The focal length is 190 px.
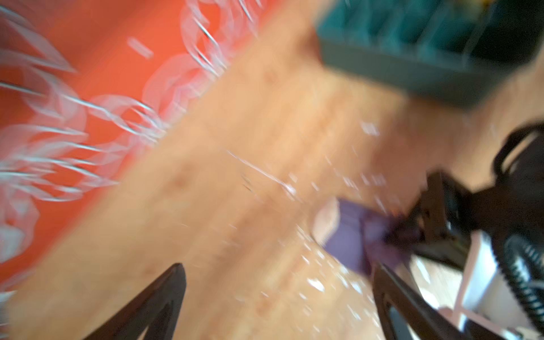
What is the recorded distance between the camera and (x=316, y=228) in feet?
0.986

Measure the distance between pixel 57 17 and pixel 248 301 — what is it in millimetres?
522

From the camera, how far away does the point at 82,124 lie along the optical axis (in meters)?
0.395

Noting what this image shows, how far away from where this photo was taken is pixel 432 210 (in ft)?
0.566

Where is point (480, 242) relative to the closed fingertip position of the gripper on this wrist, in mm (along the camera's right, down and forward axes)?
(165, 8, 59)

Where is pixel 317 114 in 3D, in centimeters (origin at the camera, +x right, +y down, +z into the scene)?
(8.3, -9.2, 38.3)

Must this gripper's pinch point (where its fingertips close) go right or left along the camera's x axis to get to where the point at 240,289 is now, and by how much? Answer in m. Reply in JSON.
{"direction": "left", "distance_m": 0.056}

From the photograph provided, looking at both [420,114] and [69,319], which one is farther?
[69,319]

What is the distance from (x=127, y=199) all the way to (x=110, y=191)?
0.068 meters

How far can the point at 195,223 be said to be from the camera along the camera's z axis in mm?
365

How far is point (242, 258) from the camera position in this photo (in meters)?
0.315

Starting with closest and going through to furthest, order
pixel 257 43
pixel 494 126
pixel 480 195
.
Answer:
pixel 480 195 → pixel 494 126 → pixel 257 43

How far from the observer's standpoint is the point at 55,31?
1.032 ft

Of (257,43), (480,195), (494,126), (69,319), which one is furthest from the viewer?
(257,43)

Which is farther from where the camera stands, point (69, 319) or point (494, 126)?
point (69, 319)

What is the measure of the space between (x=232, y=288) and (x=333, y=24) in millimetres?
499

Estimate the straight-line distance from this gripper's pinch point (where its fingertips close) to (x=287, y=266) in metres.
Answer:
0.221

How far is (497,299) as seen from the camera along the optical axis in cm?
14.1

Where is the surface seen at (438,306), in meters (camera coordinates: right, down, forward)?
(0.195, 0.161, 0.230)

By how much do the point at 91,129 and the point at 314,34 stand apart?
0.550m

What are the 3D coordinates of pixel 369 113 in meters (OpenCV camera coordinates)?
(0.171, -0.087, 0.353)

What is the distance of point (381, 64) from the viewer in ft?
1.077

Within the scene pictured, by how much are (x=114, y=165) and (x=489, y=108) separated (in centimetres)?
76.6

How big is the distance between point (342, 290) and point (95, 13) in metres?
0.586

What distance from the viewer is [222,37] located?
0.519 metres

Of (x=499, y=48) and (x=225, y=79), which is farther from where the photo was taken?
(x=225, y=79)

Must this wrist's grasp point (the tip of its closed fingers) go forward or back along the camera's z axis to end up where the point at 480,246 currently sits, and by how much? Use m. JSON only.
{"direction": "forward", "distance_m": 0.058}
